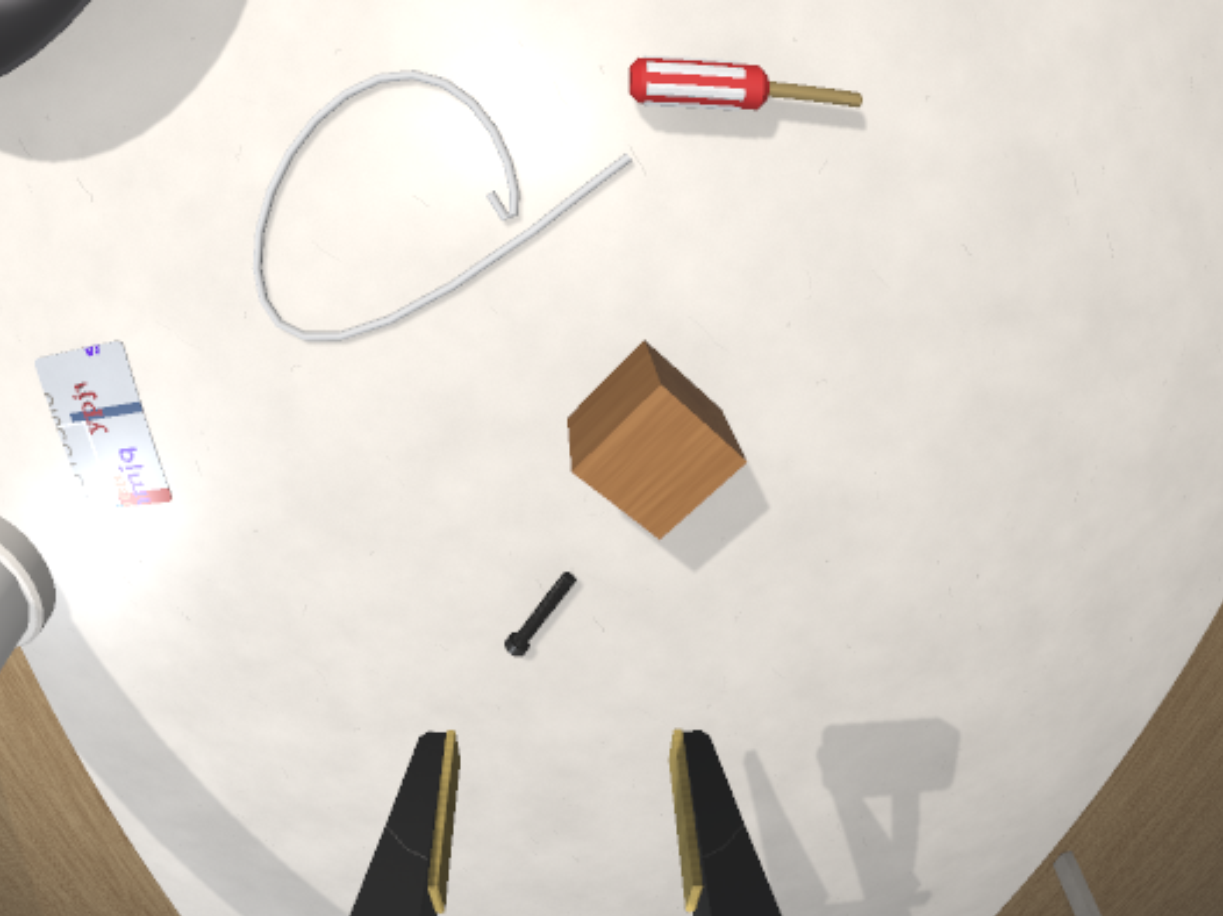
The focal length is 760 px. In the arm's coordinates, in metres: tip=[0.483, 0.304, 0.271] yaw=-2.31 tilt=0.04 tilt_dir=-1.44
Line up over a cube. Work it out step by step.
Cube: pixel (652, 442)
Going straight down, the gripper lands at: (547, 301)
Offset right in the picture ≈ 0.037 m
Offset up in the picture ≈ -0.041 m
Picture right, in the arm's axes = (cos(yaw), sin(yaw)) = (cos(-2.31), sin(-2.31)) = (-0.674, -0.739)
Picture up, in the arm's axes = (-sin(yaw), cos(yaw)) = (0.739, -0.674)
Move = offset right × picture right + offset up × picture up = 0.037 × (-0.674, -0.739) + (-0.041) × (0.739, -0.674) = (-0.055, 0.000) m
New position = tip + move = (0.483, 0.304) + (-0.055, 0.000) = (0.428, 0.304) m
Length of the move = √((-0.055)² + 0.000²) = 0.055 m
Already lined up (within 0.02 m)? 0.055 ≥ 0.02, so no
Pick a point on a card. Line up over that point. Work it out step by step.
Card: pixel (103, 426)
Going straight down, the gripper lands at: (547, 301)
Offset right in the picture ≈ -0.214 m
Offset up in the picture ≈ -0.042 m
Picture right, in the arm's axes = (cos(yaw), sin(yaw)) = (cos(-2.31), sin(-2.31)) = (-0.674, -0.739)
Picture up, in the arm's axes = (-sin(yaw), cos(yaw)) = (0.739, -0.674)
Move = offset right × picture right + offset up × picture up = -0.214 × (-0.674, -0.739) + (-0.042) × (0.739, -0.674) = (0.113, 0.186) m
New position = tip + move = (0.483, 0.304) + (0.113, 0.186) = (0.596, 0.490) m
Length of the move = √(0.113² + 0.186²) = 0.218 m
Already lined up (within 0.02 m)? 0.218 ≥ 0.02, so no
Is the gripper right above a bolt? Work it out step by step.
Bolt: pixel (540, 614)
Going straight down, the gripper lands at: (547, 301)
Offset right in the picture ≈ -0.007 m
Offset up in the picture ≈ -0.155 m
Picture right, in the arm's axes = (cos(yaw), sin(yaw)) = (cos(-2.31), sin(-2.31)) = (-0.674, -0.739)
Picture up, in the arm's axes = (-sin(yaw), cos(yaw)) = (0.739, -0.674)
Move = offset right × picture right + offset up × picture up = -0.007 × (-0.674, -0.739) + (-0.155) × (0.739, -0.674) = (-0.110, 0.110) m
New position = tip + move = (0.483, 0.304) + (-0.110, 0.110) = (0.373, 0.414) m
Length of the move = √((-0.110)² + 0.110²) = 0.156 m
Lined up (within 0.02 m)? 0.156 ≥ 0.02, so no
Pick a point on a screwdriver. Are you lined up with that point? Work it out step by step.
Screwdriver: pixel (719, 84)
Going straight down, the gripper lands at: (547, 301)
Offset right in the picture ≈ 0.061 m
Offset up in the picture ≈ 0.090 m
Picture right, in the arm's axes = (cos(yaw), sin(yaw)) = (cos(-2.31), sin(-2.31)) = (-0.674, -0.739)
Picture up, in the arm's axes = (-sin(yaw), cos(yaw)) = (0.739, -0.674)
Move = offset right × picture right + offset up × picture up = 0.061 × (-0.674, -0.739) + 0.090 × (0.739, -0.674) = (0.025, -0.106) m
New position = tip + move = (0.483, 0.304) + (0.025, -0.106) = (0.508, 0.198) m
Length of the move = √(0.025² + (-0.106)²) = 0.109 m
Lined up (within 0.02 m)? 0.109 ≥ 0.02, so no
